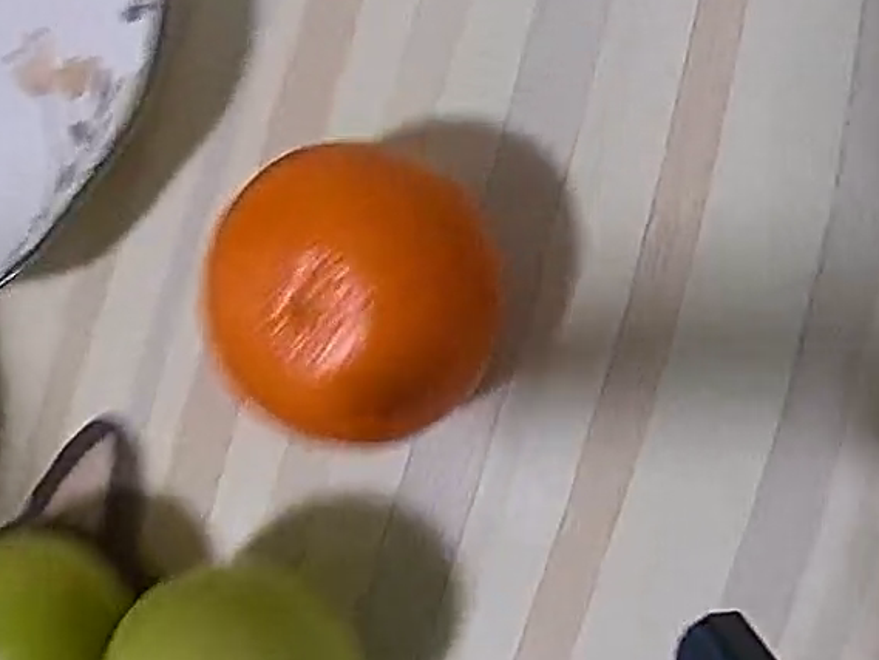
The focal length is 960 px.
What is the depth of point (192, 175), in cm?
24.6
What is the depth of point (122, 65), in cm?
23.8
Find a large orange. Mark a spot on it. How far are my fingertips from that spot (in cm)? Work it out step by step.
Where the fingertips would meet: at (326, 625), depth ≈ 12.9 cm
Large orange: at (357, 292), depth ≈ 17.7 cm
Ahead = object depth - fingertip depth = 17.7 - 12.9 = 4.8 cm
Right of the fingertips ≈ 0.6 cm
Down from the fingertips ≈ -4.9 cm
Straight-line distance = sqrt(ahead^2 + right^2 + down^2) = sqrt(4.8^2 + 0.6^2 + (-4.9)^2) = 6.9 cm
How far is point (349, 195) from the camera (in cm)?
18.0
